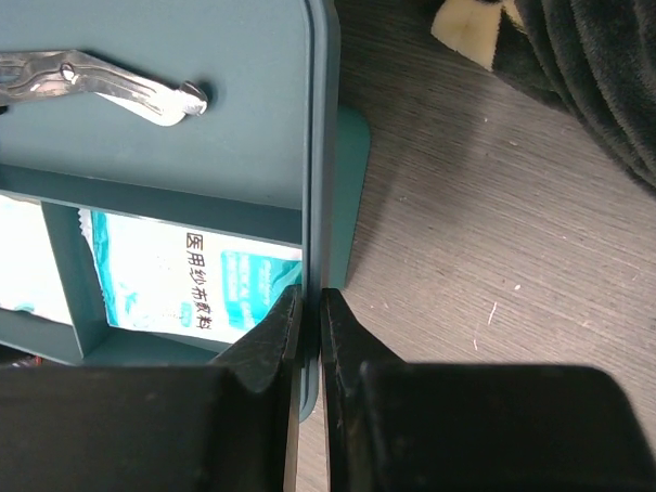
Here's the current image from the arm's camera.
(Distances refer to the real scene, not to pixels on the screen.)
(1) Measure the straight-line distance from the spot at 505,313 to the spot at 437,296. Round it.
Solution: About 0.05 metres.
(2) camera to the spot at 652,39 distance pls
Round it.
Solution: About 0.14 metres.
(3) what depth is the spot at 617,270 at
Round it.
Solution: About 0.25 metres.
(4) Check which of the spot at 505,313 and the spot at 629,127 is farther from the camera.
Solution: The spot at 505,313.
